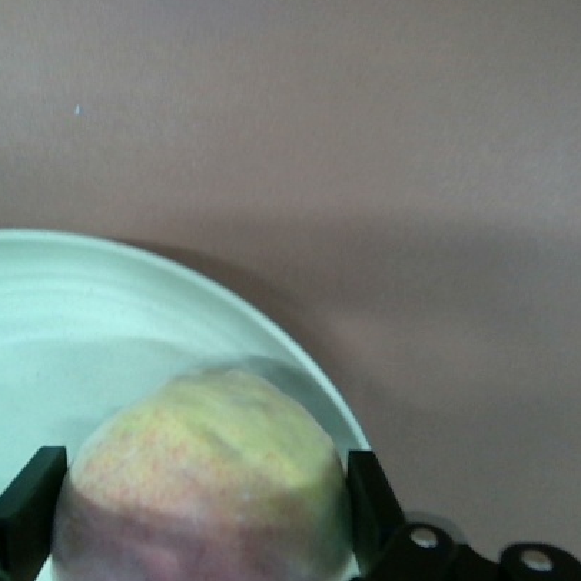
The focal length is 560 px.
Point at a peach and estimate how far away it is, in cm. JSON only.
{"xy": [205, 500], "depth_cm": 11.6}
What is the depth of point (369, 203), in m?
0.18
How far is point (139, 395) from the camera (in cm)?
18.6
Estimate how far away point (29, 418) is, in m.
0.19
